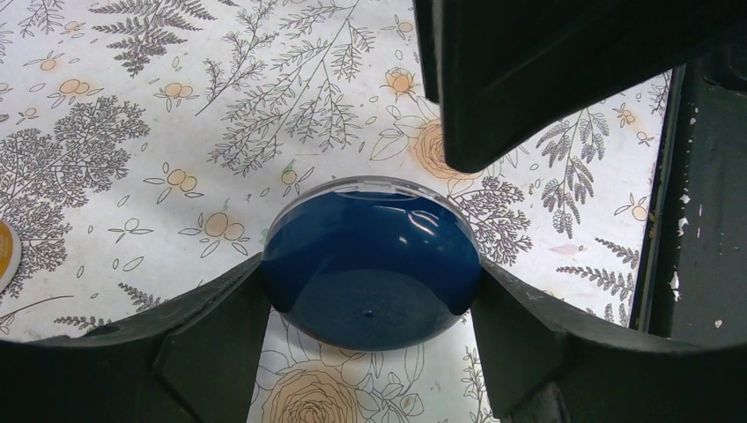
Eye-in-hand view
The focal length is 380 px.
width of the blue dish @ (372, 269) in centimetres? about 7 centimeters
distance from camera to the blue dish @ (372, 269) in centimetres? about 11 centimeters
